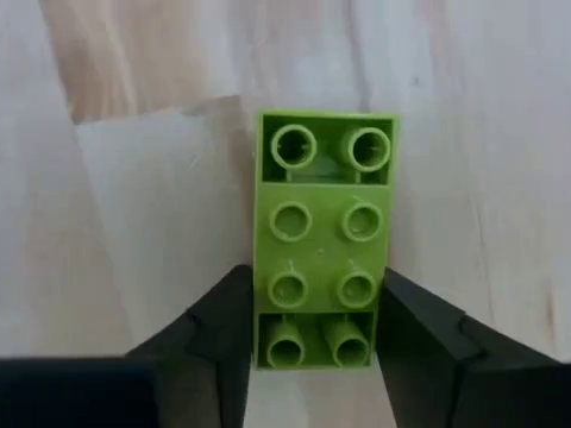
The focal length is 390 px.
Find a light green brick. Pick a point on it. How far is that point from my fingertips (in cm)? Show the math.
Where the fingertips would meet: pixel (315, 280), depth ≈ 10.9 cm
Light green brick: pixel (326, 238), depth ≈ 9.0 cm
Forward = object depth - fingertip depth = 9.0 - 10.9 = -1.9 cm
Right of the fingertips ≈ 0.1 cm
Down from the fingertips ≈ -1.3 cm
Distance = √(forward² + right² + down²) = √((-1.9)² + 0.1² + (-1.3)²) = 2.3 cm
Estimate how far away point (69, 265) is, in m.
0.10
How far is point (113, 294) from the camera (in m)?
0.10
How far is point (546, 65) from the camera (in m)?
0.11
